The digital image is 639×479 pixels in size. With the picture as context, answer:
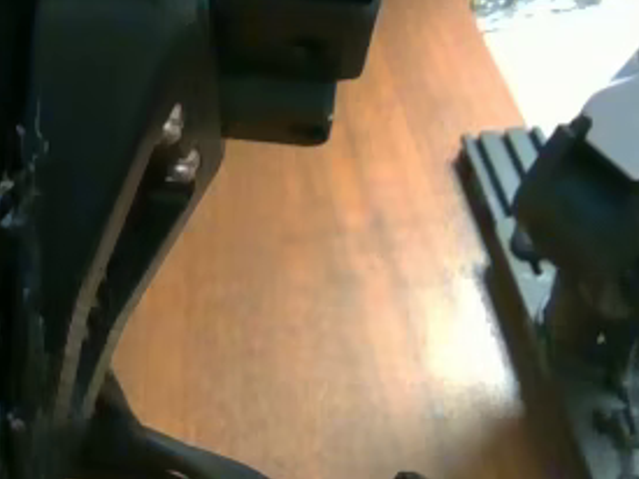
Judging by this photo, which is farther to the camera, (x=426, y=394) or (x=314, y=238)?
(x=314, y=238)

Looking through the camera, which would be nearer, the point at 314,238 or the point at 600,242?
the point at 600,242

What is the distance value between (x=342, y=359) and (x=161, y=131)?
0.415 meters

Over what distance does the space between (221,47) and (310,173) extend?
19.76 inches

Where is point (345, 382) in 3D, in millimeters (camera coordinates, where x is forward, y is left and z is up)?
(497, -14, -92)

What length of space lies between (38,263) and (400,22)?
0.715 meters

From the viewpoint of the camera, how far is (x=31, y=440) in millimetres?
105

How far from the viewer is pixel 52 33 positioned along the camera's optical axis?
0.097 meters

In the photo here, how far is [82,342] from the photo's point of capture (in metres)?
0.110

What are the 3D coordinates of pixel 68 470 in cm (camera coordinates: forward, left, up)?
(11.9, 4.1, -3.8)

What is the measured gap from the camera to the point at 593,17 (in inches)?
82.20

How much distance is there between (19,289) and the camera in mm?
102

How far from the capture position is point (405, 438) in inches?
18.46

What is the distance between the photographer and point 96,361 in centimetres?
11.8

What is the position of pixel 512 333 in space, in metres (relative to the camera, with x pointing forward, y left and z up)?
(0.517, -0.121, -0.061)

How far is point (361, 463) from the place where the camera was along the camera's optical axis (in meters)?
0.460

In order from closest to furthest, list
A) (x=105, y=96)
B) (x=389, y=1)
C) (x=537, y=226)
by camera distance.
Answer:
1. (x=105, y=96)
2. (x=537, y=226)
3. (x=389, y=1)

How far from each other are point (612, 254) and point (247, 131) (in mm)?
262

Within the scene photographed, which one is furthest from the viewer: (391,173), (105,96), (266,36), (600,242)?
(391,173)

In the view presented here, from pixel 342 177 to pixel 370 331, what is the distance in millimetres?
153

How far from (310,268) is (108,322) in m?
0.443

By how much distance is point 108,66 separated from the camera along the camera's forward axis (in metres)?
0.098

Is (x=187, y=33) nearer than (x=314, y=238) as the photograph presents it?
Yes
